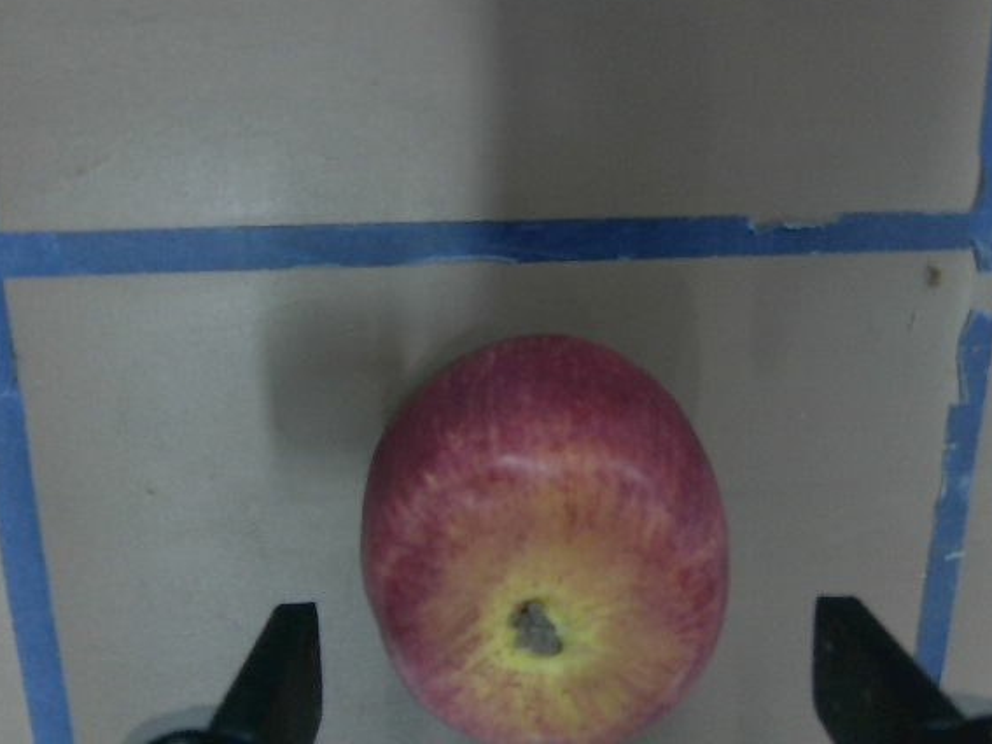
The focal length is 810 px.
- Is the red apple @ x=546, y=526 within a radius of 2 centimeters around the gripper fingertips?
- No
